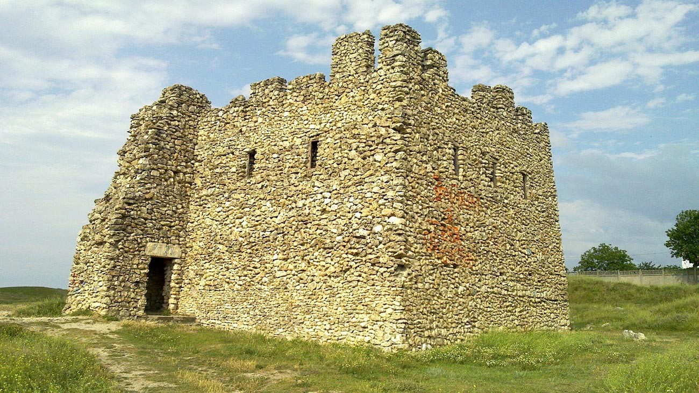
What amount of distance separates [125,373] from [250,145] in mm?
8650

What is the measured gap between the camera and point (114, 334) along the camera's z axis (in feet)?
43.8

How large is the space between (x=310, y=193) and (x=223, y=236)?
389cm

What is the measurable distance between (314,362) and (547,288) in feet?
31.7

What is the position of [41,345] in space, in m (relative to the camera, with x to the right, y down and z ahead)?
(-5.82, 2.82, 9.72)

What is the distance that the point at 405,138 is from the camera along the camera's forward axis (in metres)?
12.9

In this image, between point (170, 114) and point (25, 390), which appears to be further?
point (170, 114)

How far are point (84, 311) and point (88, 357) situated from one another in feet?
22.6

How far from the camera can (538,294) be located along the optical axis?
1672 cm

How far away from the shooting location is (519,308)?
1572 centimetres

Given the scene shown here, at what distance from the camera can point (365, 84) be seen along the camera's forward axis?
13883 millimetres

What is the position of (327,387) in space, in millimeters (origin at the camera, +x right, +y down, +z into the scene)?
(-385, 3301, 8859)

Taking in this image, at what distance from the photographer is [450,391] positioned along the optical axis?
849 centimetres

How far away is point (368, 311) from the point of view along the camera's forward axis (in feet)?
40.4

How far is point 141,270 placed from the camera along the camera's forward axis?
16.5 m

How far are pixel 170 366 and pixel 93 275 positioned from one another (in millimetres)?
7415

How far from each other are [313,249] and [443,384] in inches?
233

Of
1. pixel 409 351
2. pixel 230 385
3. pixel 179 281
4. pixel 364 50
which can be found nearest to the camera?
pixel 230 385

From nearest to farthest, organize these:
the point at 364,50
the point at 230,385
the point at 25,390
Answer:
the point at 25,390 → the point at 230,385 → the point at 364,50

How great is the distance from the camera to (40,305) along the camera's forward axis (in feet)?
62.0

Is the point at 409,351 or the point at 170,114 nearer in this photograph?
the point at 409,351

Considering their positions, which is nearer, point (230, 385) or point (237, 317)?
point (230, 385)

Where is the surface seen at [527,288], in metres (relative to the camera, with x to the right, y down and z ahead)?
(5.64, 2.93, 16.25)
